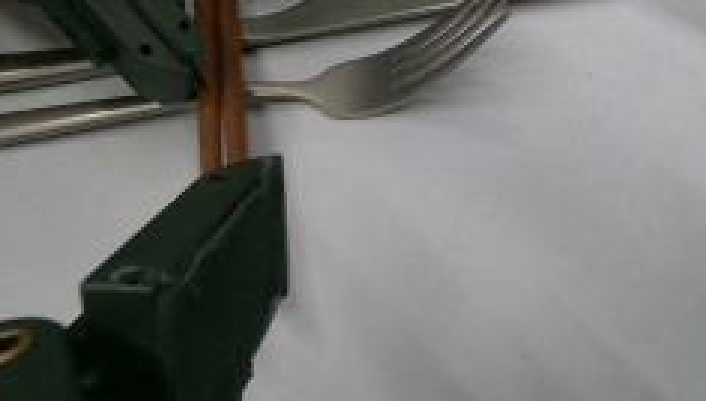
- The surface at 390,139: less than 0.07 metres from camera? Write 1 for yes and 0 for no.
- 0
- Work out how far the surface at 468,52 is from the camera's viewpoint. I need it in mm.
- 167 millimetres
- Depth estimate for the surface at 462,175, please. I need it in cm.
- 16.2 centimetres
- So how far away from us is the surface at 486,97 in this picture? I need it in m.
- 0.175 metres
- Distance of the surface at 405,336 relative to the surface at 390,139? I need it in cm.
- 5.5 centimetres
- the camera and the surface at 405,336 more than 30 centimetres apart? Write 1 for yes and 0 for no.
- 0
